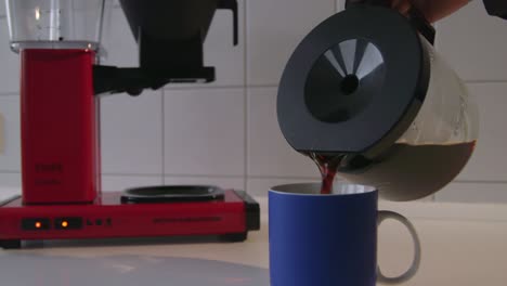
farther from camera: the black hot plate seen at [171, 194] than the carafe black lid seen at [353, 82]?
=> yes
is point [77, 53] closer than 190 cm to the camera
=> yes
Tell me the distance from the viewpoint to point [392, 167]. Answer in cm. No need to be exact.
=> approx. 71 cm
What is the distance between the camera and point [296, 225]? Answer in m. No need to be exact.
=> approx. 0.64 m
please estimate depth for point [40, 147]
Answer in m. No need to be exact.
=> approx. 0.90 m
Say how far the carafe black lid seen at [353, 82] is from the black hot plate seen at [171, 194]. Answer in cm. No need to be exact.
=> approx. 34 cm
